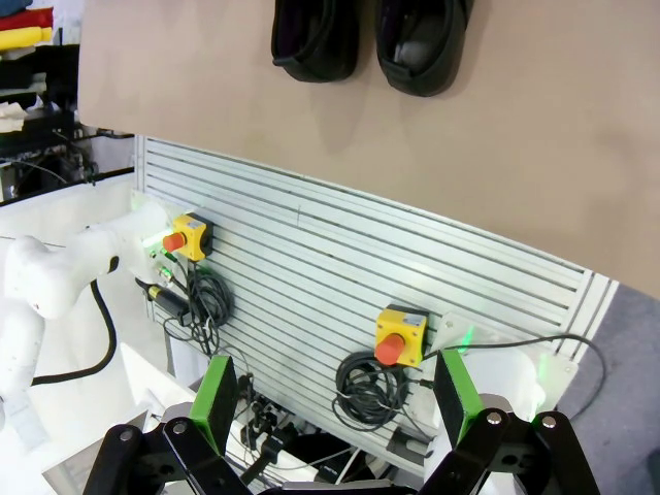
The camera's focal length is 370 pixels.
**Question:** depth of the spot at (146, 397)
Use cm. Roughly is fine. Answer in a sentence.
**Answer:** The distance from the camera to the spot at (146, 397) is 108 centimeters.

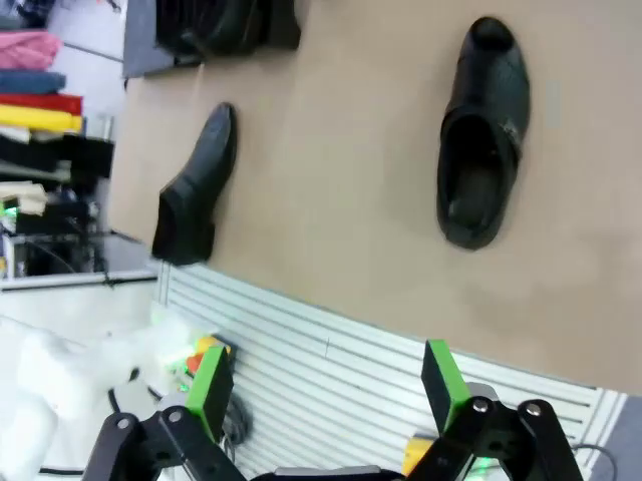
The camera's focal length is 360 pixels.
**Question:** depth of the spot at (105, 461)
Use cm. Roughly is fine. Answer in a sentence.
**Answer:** The distance from the camera to the spot at (105, 461) is 7 centimeters.

